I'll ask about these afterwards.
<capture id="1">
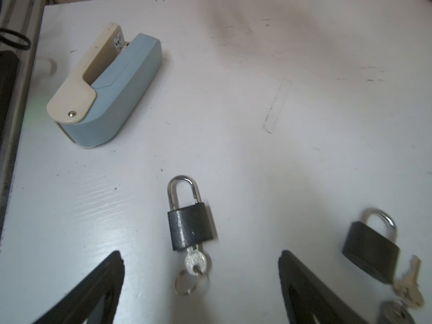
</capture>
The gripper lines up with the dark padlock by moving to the right.
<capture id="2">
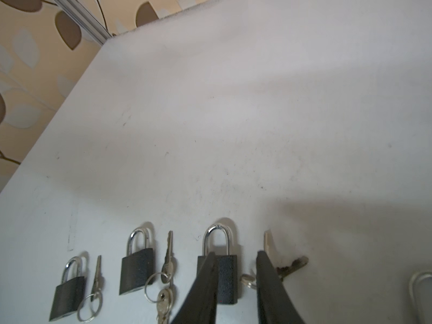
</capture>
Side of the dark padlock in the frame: left.
